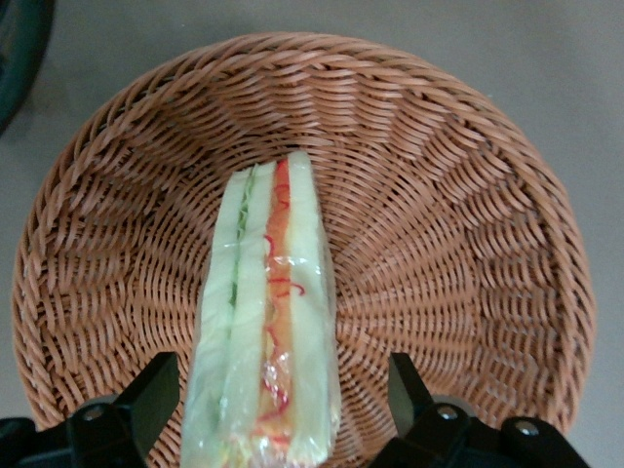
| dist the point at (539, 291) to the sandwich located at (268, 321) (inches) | 6 |
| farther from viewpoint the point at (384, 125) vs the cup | Cup not found |
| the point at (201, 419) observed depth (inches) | 5 |
